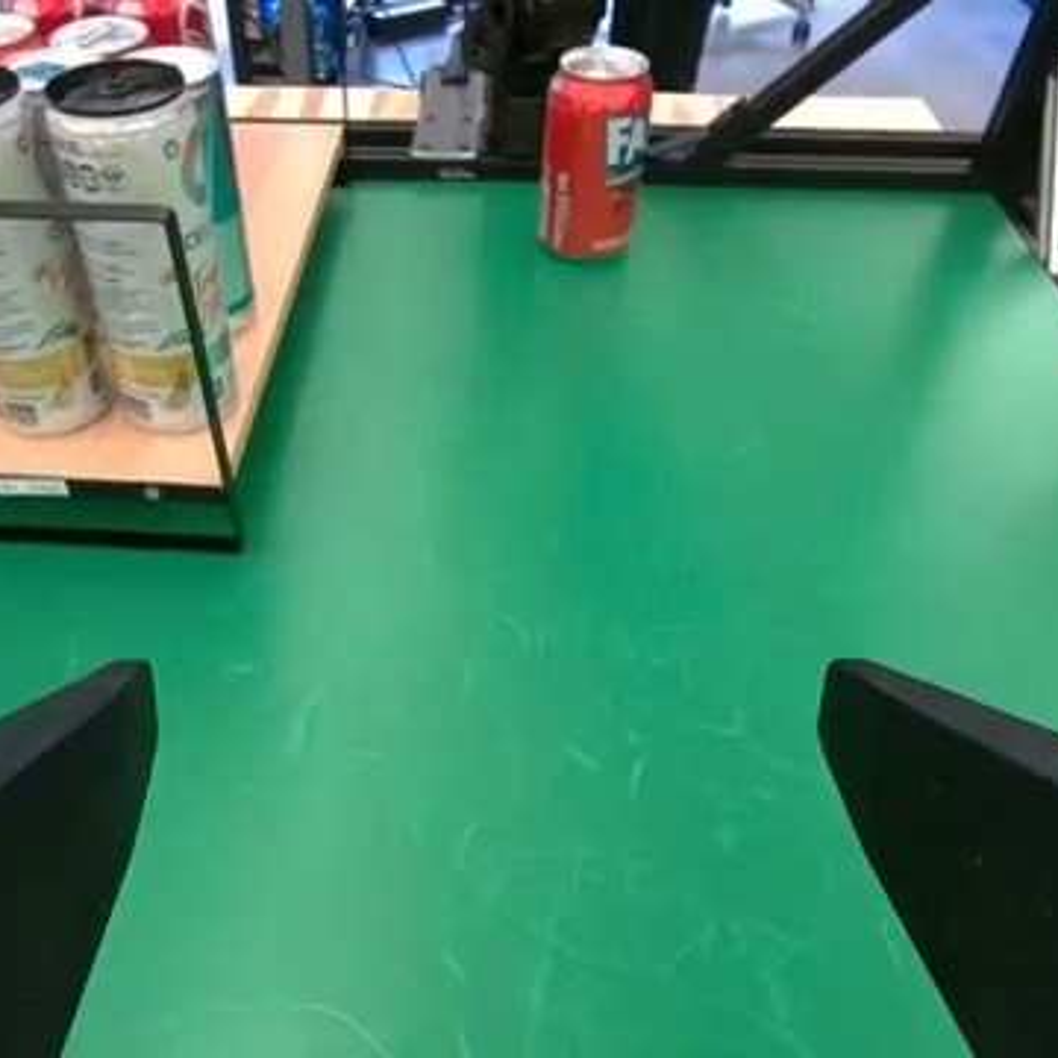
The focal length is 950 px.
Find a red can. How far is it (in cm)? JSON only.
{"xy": [595, 148], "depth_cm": 60.0}
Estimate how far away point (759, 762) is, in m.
0.386
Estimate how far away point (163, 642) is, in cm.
43.7
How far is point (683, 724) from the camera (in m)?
0.400
